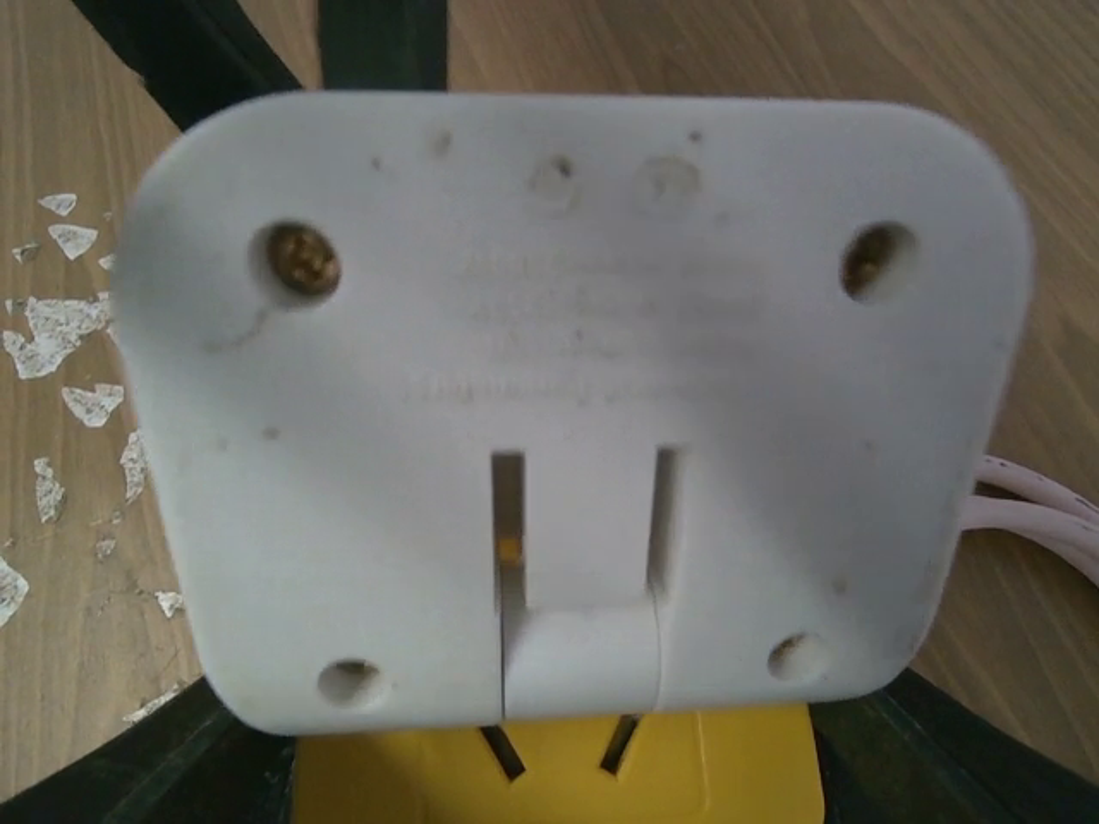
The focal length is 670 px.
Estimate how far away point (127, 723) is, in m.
0.16
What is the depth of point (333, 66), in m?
0.06
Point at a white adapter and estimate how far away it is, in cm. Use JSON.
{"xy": [567, 378], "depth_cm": 5.3}
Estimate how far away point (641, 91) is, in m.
0.24
